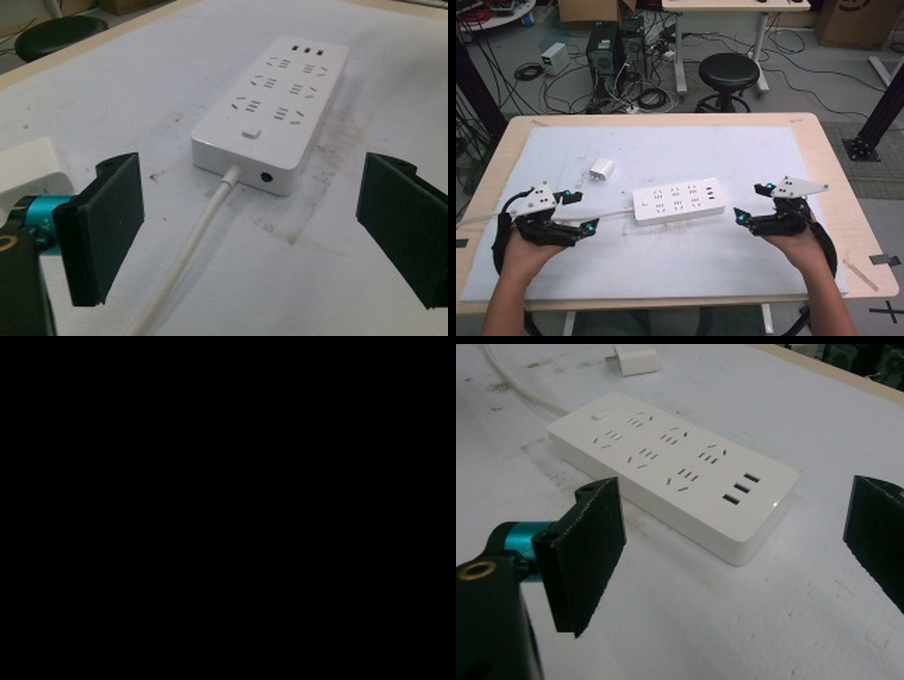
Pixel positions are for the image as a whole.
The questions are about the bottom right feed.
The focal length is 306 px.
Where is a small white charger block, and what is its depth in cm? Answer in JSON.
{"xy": [634, 358], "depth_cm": 39.1}
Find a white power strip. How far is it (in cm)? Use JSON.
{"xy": [673, 470], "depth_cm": 23.6}
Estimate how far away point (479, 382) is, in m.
0.389
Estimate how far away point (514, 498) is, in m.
0.255
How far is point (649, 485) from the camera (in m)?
0.226
